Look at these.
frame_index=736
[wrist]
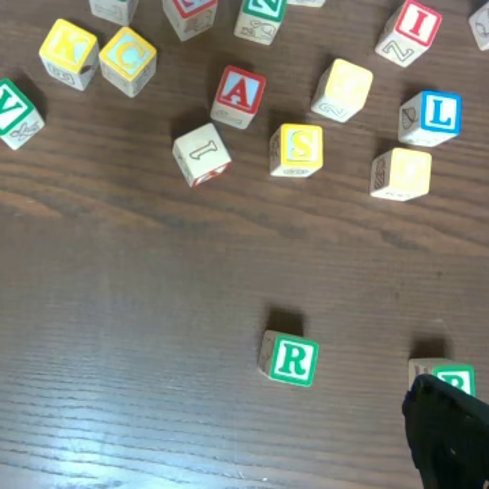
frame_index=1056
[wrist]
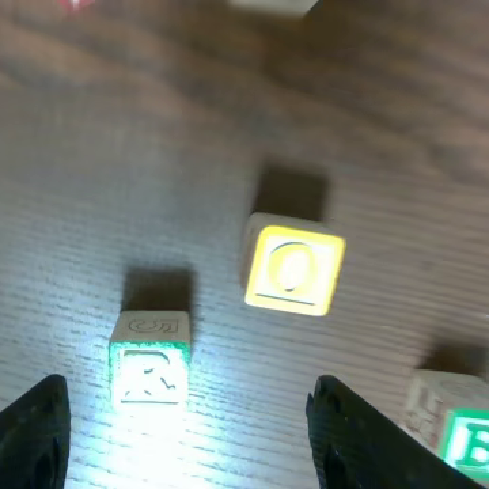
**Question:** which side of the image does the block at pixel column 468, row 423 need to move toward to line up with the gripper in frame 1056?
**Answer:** Left.

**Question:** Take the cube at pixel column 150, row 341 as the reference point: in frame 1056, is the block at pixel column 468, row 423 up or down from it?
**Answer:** Down.

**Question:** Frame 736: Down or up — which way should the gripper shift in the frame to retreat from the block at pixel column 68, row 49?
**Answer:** Down.

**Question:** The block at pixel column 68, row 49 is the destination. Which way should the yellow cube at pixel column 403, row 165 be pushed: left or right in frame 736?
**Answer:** Left.

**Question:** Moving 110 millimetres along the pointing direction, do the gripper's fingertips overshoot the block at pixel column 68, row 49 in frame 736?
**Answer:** No.

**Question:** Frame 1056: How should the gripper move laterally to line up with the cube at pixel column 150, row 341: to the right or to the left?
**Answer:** Left.

